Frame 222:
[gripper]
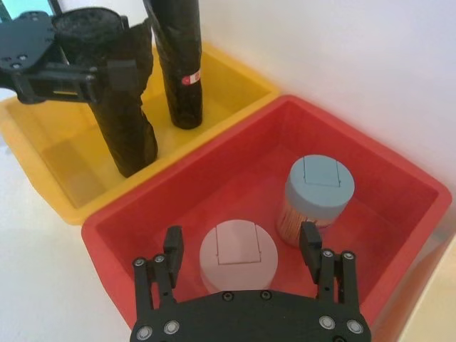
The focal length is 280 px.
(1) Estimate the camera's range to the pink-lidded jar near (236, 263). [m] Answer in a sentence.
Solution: The pink-lidded jar near (236, 263) appears at a camera distance of 0.169m.
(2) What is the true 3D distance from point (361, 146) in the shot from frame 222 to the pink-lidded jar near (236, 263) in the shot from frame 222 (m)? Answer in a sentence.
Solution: distance from point (361, 146) in the shot from frame 222 to the pink-lidded jar near (236, 263) in the shot from frame 222 is roughly 0.162m
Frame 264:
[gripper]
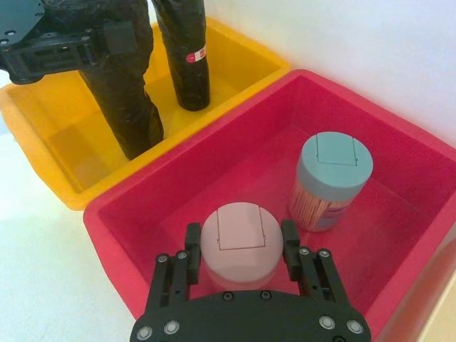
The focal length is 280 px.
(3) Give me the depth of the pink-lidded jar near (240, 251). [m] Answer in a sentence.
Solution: Looking through the camera, the pink-lidded jar near (240, 251) is about 0.154m away.
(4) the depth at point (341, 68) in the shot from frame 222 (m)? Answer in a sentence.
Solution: The estimated depth of point (341, 68) in the shot from frame 222 from the camera is 0.263m.
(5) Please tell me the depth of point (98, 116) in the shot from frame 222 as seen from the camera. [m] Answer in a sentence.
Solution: The picture puts point (98, 116) in the shot from frame 222 at a depth of 0.236m.
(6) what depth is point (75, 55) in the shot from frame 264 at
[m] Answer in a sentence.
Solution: From where the picture was taken, point (75, 55) in the shot from frame 264 is about 0.164m away.
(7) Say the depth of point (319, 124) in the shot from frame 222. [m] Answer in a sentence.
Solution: The depth of point (319, 124) in the shot from frame 222 is 0.274m.
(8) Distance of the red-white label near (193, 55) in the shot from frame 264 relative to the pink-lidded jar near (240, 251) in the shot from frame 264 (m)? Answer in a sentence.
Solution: Measured point to point, the pink-lidded jar near (240, 251) in the shot from frame 264 and the red-white label near (193, 55) in the shot from frame 264 are 0.204m apart.
